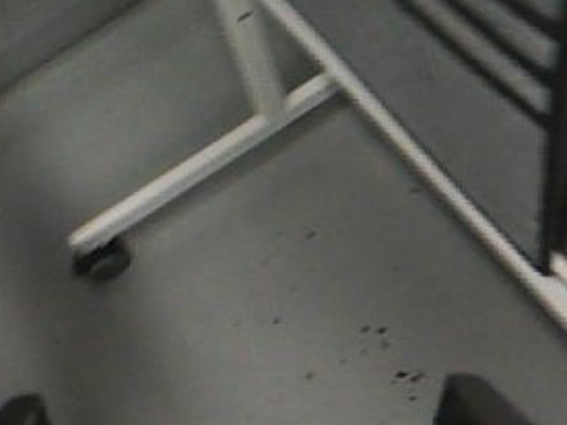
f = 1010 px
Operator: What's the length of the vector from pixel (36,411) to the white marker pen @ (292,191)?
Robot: I don't see a white marker pen.
Operator: Give me the range from the camera to the speckled grey floor @ (281,335).
Robot: About 111.7 cm from the camera.
Operator: Give a pixel on the caster, and its distance along the optical axis in cm.
Robot: (102,260), 118.3 cm
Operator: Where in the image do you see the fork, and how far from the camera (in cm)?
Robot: I don't see any fork in this image.
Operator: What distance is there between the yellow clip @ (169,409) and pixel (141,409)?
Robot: I don't see a yellow clip.
Operator: Along the viewing direction, how far away is pixel (213,159)?
Robot: Estimated at 119.0 cm.
